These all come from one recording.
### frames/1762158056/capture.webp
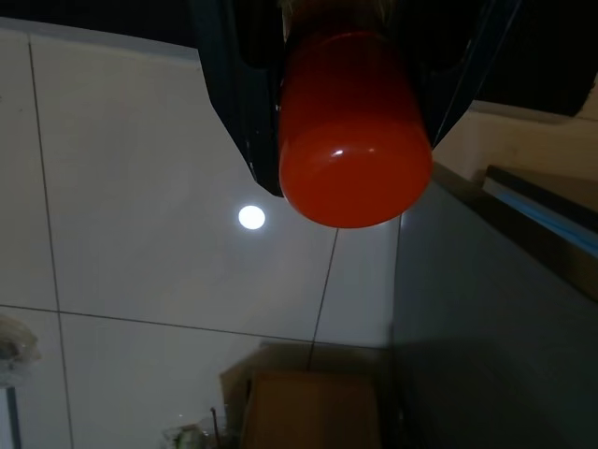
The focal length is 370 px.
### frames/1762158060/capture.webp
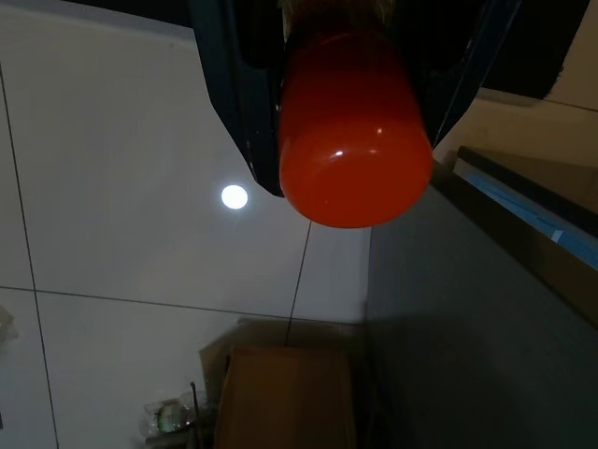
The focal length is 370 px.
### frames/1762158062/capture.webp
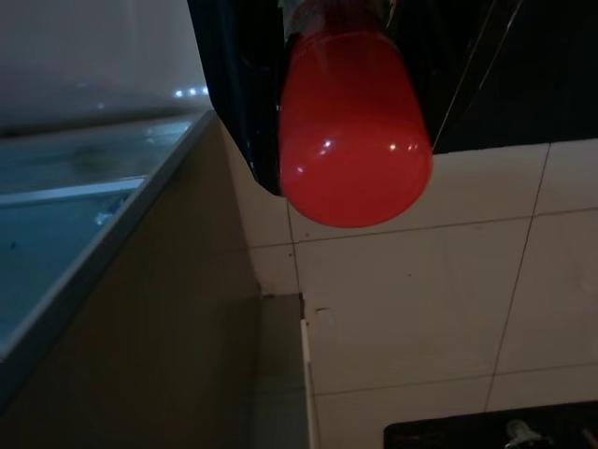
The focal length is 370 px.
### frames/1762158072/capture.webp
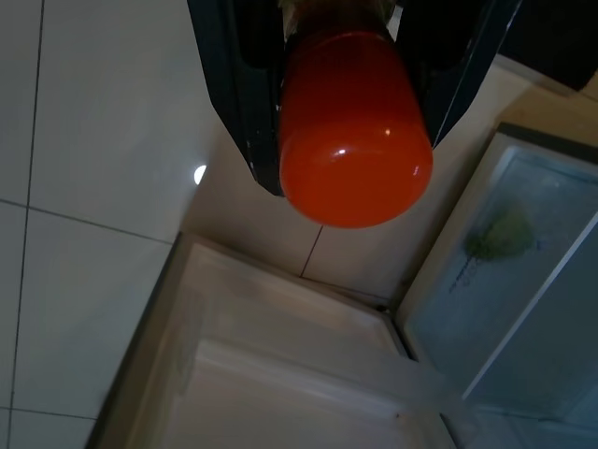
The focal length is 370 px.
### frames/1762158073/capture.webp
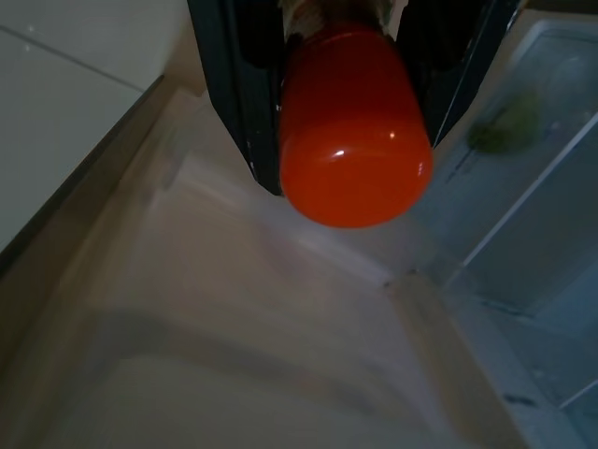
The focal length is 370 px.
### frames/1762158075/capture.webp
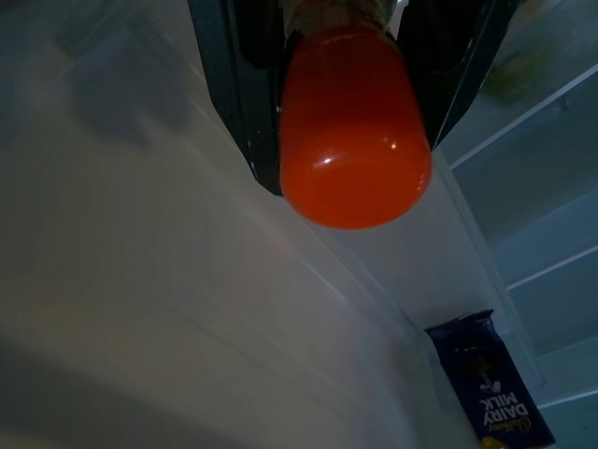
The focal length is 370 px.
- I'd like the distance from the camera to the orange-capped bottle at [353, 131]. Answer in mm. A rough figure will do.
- Around 62 millimetres.
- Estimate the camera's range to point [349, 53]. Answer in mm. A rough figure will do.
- It's about 65 millimetres away.
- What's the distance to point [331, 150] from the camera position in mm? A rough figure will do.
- I'd say 63 millimetres.
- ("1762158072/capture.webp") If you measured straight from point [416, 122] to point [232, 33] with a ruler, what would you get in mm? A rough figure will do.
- They're about 34 millimetres apart.
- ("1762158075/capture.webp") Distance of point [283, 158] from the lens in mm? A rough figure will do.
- Close to 69 millimetres.
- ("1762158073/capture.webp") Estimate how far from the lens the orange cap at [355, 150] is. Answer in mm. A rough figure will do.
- Somewhere near 60 millimetres.
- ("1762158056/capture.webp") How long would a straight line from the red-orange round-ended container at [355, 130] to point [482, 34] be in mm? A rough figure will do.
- Straight line: 27 millimetres.
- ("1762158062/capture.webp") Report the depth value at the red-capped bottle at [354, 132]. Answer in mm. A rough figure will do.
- Around 59 millimetres.
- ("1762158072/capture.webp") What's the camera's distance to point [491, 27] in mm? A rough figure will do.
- I'd say 62 millimetres.
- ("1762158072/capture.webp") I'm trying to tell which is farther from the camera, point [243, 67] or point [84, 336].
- Point [84, 336] is farther.
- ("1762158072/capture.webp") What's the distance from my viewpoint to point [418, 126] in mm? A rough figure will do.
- It's roughly 62 millimetres from the lens.
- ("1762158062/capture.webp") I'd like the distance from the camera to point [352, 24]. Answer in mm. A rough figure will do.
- I'd estimate 69 millimetres.
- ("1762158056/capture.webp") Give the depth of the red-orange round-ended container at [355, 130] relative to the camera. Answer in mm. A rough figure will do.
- About 60 millimetres from the camera.
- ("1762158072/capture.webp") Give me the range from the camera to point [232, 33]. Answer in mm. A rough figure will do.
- 61 millimetres or so.
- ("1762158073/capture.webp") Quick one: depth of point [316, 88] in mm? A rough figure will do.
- 64 millimetres or so.
